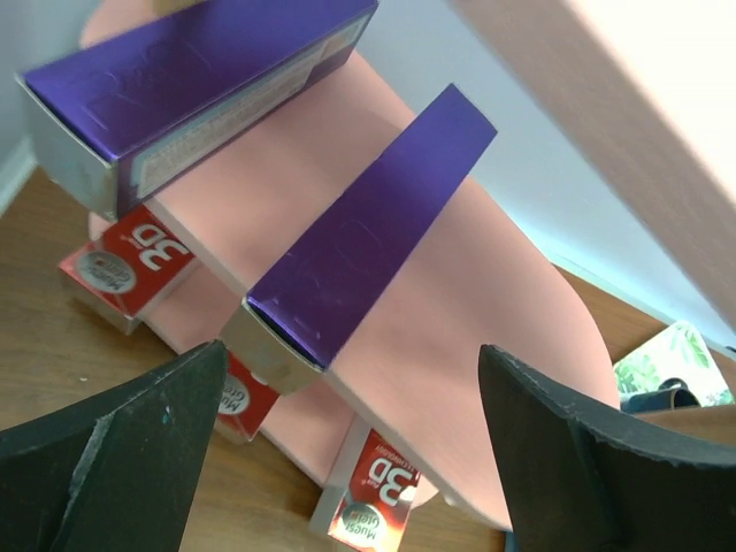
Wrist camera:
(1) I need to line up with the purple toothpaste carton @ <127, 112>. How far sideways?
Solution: 7.9 cm left
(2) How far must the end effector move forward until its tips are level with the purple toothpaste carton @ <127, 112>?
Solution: 6.8 cm
